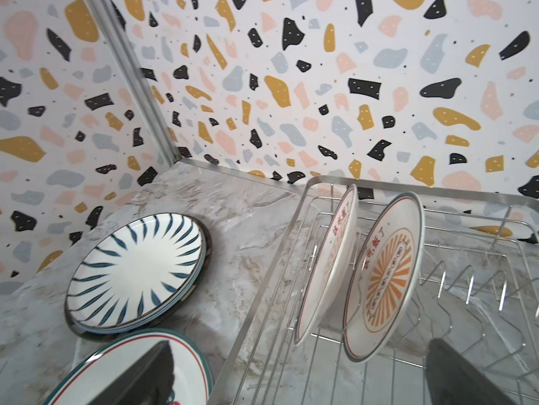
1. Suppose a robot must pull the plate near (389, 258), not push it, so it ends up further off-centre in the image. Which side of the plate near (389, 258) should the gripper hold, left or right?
Right.
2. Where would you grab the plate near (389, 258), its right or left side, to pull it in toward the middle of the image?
Left.
